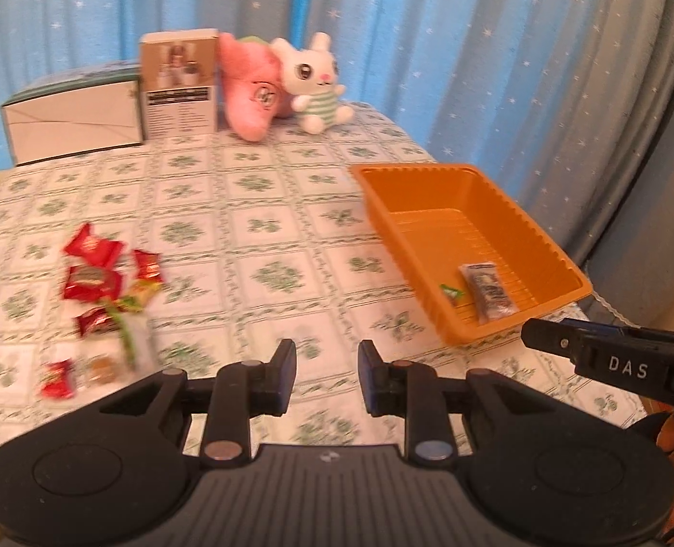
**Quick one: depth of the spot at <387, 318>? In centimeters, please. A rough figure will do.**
Maybe 37 cm.

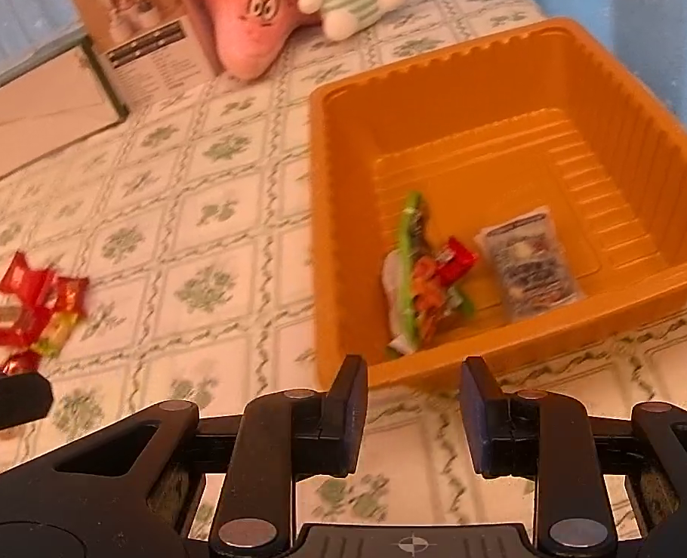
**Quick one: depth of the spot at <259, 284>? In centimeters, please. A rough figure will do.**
Maybe 40 cm.

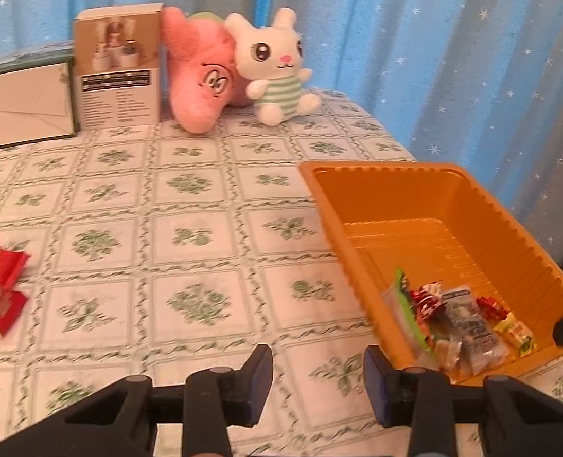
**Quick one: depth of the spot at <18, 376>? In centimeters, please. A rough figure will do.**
Maybe 24 cm.

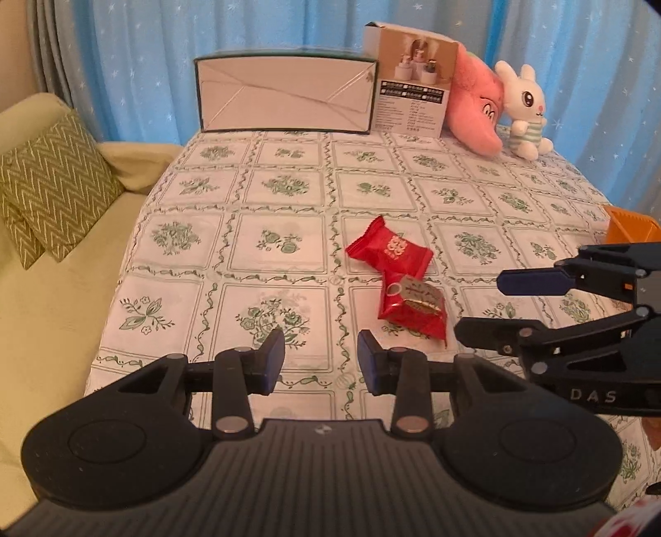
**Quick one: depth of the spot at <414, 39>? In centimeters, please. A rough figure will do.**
Maybe 37 cm.

